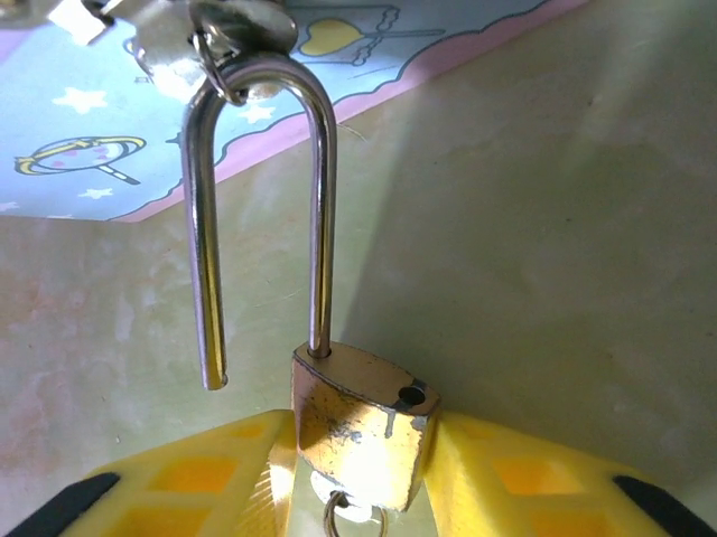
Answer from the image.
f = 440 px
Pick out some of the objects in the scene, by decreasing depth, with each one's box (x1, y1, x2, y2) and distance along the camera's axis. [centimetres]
1. silver metal clasp: [48, 0, 298, 103], 5.4 cm
2. metal key ring: [192, 26, 246, 106], 5.4 cm

